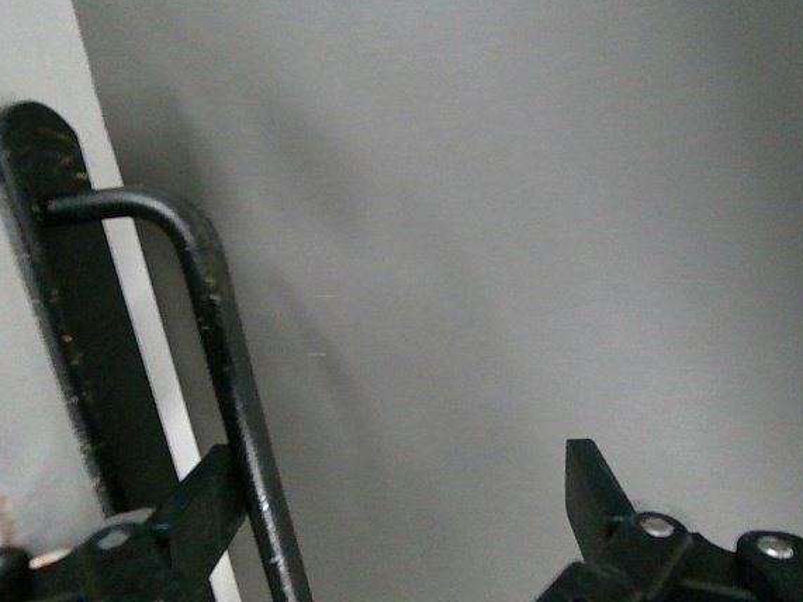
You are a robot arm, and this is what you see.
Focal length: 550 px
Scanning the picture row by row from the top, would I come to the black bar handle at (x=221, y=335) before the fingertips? yes
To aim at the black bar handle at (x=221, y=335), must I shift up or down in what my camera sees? up
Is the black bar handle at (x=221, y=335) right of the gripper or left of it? left
